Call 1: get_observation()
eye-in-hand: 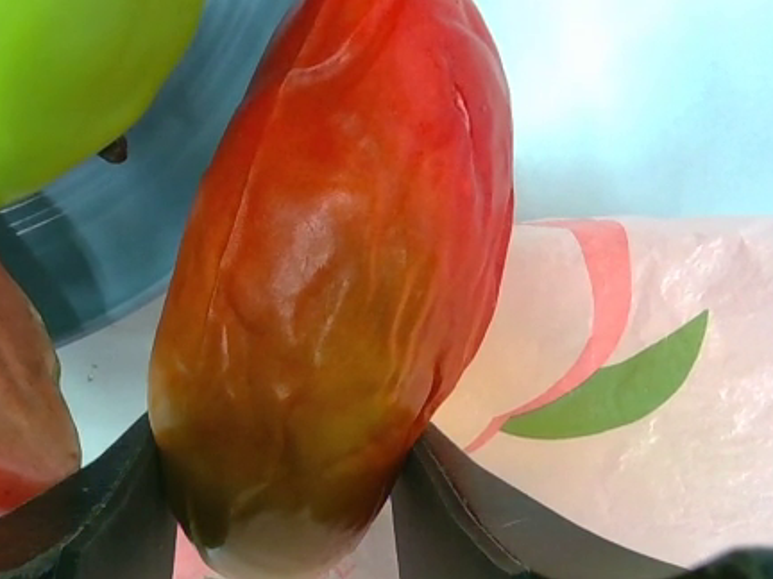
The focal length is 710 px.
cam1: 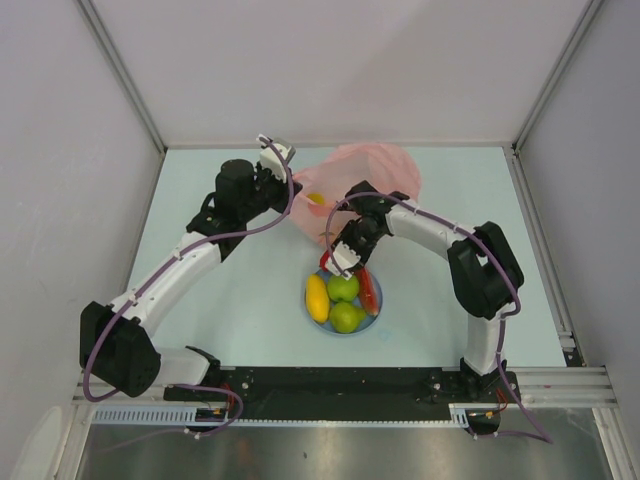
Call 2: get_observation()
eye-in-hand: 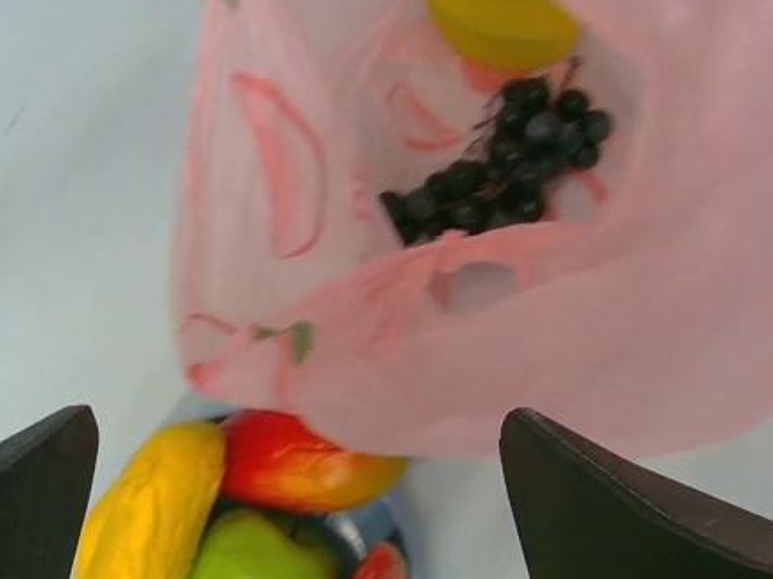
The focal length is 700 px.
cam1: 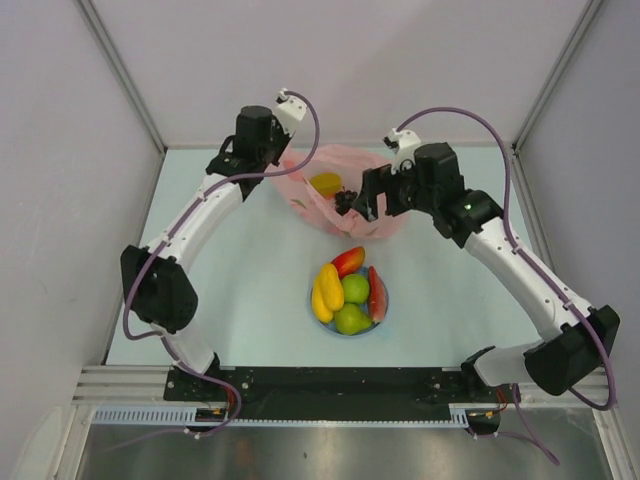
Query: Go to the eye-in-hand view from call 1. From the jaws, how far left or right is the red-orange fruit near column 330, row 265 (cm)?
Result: right by 0.7cm
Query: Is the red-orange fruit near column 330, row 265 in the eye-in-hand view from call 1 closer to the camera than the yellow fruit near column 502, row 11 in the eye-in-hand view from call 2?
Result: yes
